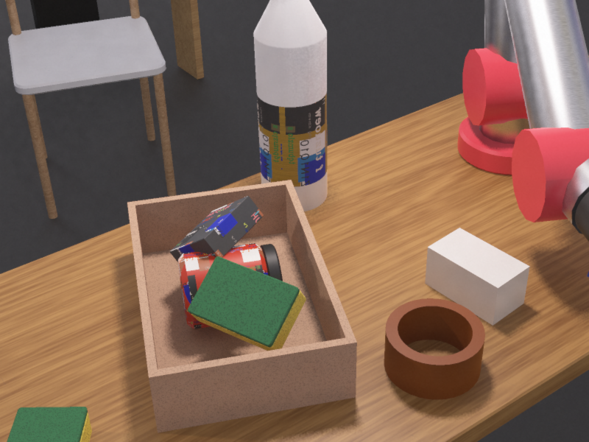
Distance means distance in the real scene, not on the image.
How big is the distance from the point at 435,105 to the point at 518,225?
0.33m

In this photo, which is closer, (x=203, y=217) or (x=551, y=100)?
(x=551, y=100)

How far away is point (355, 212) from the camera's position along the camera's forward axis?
3.879ft

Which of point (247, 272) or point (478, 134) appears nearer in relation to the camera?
point (247, 272)

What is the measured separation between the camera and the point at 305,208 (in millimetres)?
1184

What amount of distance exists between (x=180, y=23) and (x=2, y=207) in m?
1.10

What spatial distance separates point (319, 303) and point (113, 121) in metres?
2.50

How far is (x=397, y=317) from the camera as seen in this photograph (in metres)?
0.94

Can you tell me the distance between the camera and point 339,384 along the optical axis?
89.9 cm

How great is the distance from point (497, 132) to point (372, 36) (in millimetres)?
2760

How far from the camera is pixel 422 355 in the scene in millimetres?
893

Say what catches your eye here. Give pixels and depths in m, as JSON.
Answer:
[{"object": "block", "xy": [476, 275], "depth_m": 0.985}]

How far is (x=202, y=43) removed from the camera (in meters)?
3.90

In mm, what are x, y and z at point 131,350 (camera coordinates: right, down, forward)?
(-176, 140, 978)

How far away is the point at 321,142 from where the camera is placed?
114.6 centimetres

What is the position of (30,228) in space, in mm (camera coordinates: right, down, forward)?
(-816, 24, 2796)

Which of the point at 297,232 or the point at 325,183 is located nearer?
the point at 297,232

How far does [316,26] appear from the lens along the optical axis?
106.4cm
